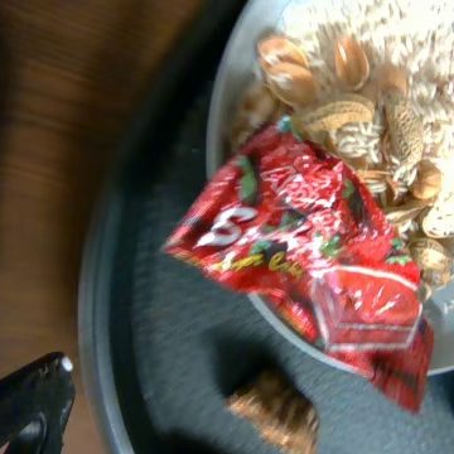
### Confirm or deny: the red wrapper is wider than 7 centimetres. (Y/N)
N

